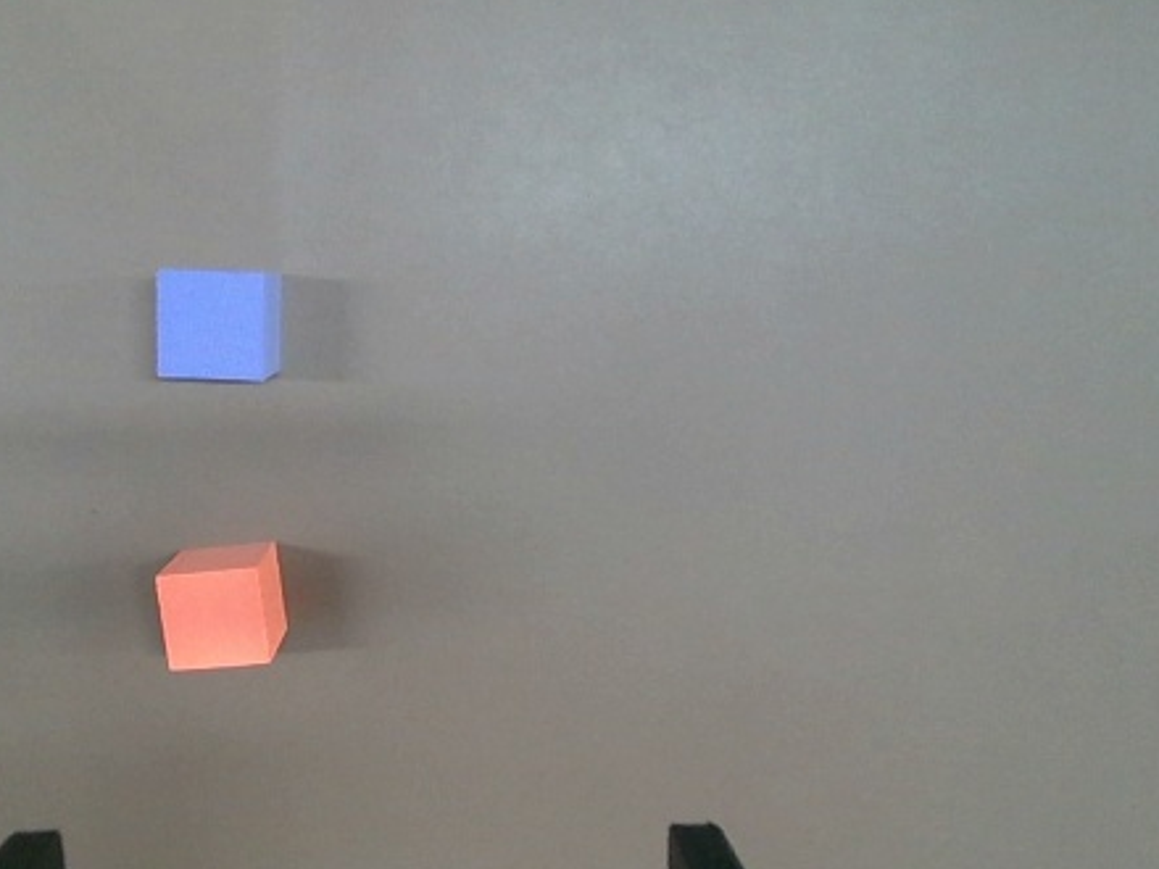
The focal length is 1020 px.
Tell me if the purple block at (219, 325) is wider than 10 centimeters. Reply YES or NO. NO
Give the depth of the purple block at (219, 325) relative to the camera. 57.0 centimeters from the camera.
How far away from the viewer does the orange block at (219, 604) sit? 60.2 centimeters or so.
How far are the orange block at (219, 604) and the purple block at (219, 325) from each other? I get 16.4 centimeters.
